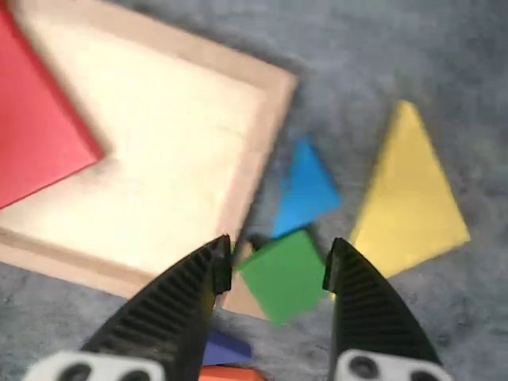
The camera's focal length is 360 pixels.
**Question:** If you removed whichever of the green square or the yellow triangle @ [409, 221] is further right in the image, which would remain? Answer in JSON.
**Answer:** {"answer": "the green square"}

**Question:** If the yellow triangle were pushed to the left in the image, would it end up nearer the photo's centre? Answer in JSON.
**Answer:** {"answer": "yes"}

